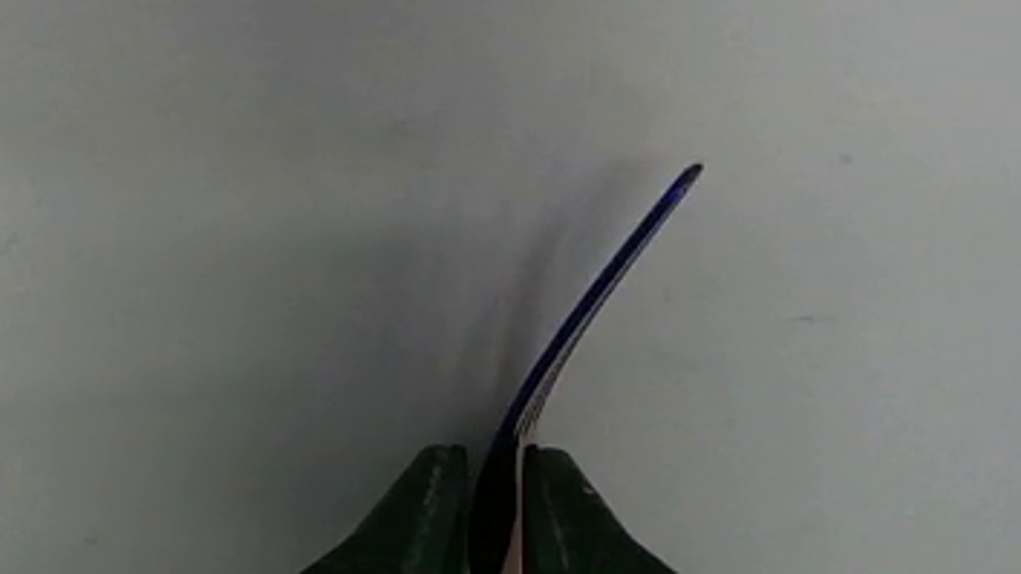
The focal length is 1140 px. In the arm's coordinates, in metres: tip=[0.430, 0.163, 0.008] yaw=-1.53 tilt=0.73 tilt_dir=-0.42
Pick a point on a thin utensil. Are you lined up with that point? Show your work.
Thin utensil: at (592, 295)
Going straight down, the gripper lands at: (484, 465)
Offset right in the picture ≈ 0.017 m
Offset up in the picture ≈ 0.021 m
Picture right, in the arm's axes = (cos(yaw), sin(yaw)) = (cos(-1.53), sin(-1.53)) = (0.041, -0.999)
Picture up, in the arm's axes = (-sin(yaw), cos(yaw)) = (0.999, 0.041)
Move = offset right · picture right + offset up · picture up = 0.017 · (0.041, -0.999) + 0.021 · (0.999, 0.041) = (0.022, -0.016) m
Goal = tip + move = (0.430, 0.163) + (0.022, -0.016) = (0.452, 0.147) m
Distance to move = √(0.022² + (-0.016)²) = 0.027 m
Lined up (within 0.02 m)? 0.027 ≥ 0.02, so no
